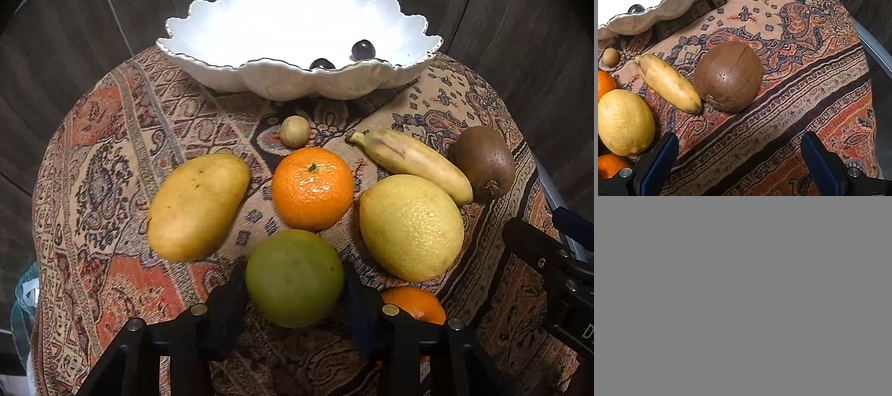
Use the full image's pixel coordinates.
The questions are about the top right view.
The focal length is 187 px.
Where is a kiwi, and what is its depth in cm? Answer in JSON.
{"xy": [728, 77], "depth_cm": 14.0}
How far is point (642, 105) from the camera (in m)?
0.140
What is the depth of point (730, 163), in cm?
15.1
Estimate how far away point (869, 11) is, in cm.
25.7
